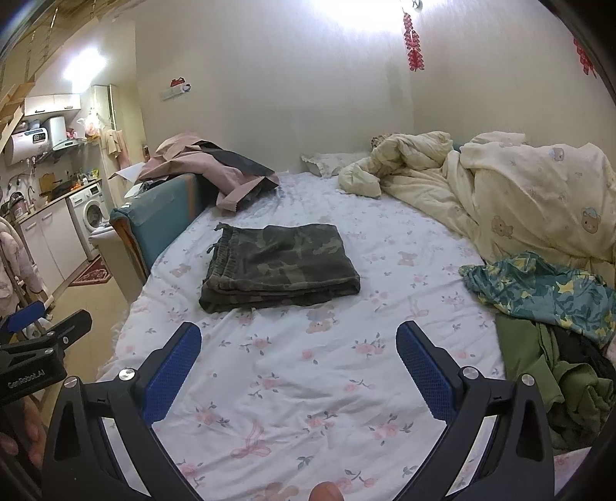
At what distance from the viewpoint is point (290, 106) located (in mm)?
1433

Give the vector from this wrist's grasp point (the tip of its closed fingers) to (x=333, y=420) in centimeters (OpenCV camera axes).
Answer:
(4.1, 16.6, 11.3)

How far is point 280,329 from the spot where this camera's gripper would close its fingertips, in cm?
28.2

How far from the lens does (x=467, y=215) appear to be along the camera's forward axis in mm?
555

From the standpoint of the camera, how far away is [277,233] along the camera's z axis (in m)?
0.616

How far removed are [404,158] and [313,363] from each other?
3.096 feet

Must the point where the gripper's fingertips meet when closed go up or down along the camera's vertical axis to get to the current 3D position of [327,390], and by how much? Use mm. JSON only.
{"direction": "down", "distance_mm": 143}

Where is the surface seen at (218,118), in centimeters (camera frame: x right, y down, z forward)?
(-58.2, -99.8, 143.1)

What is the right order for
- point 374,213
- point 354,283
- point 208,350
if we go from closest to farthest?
1. point 208,350
2. point 354,283
3. point 374,213

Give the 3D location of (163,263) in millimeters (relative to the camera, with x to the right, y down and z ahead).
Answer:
(-407, 20, 630)

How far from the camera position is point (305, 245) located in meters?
0.584

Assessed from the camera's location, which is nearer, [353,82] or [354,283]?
[354,283]

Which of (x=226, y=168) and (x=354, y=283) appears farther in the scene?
(x=226, y=168)

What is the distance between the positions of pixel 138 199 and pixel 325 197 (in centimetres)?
74.5

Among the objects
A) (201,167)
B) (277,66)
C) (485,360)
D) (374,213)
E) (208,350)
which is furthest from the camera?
(277,66)

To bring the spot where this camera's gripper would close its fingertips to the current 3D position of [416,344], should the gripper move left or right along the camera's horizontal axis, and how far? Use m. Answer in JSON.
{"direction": "right", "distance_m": 0.051}

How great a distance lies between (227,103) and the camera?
1.379m

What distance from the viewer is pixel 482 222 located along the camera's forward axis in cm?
45.6

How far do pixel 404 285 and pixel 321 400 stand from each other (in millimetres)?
285

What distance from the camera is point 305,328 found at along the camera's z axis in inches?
15.38

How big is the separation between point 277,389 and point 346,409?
0.098 m

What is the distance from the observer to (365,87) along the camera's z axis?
135.5cm

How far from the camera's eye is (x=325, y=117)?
1.482 meters

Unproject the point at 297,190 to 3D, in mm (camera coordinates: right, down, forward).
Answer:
(-13, -340, 1183)

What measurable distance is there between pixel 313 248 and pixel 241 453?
17.89 inches

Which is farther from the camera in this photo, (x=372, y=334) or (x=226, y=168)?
(x=226, y=168)

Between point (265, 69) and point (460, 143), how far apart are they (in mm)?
1340
